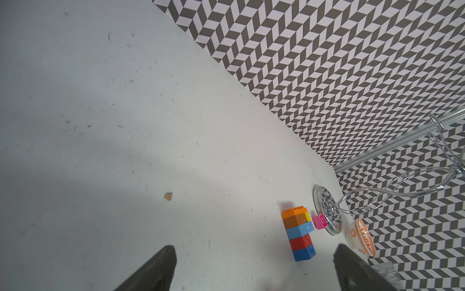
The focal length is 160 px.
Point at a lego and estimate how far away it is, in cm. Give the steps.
Pixel: (304, 254)
Opposite edges: (294, 257), (314, 250)
Span in the image = √((314 − 294)² + (257 − 250)²) = 21 px
True span ≈ 4.2 cm
Distance = focal length × true span ÷ span in the image = 160 × 4.2 ÷ 21 = 32.0 cm
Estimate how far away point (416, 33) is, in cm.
44.0
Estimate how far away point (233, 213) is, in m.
0.27
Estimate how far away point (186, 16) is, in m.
0.37
